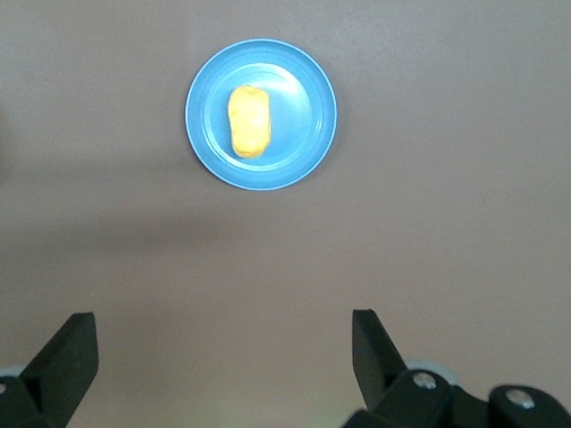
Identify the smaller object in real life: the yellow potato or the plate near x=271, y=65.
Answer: The yellow potato
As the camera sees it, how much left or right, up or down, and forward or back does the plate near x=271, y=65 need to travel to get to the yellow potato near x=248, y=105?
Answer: 2.9 cm to the left, 5.7 cm down, 3.6 cm back
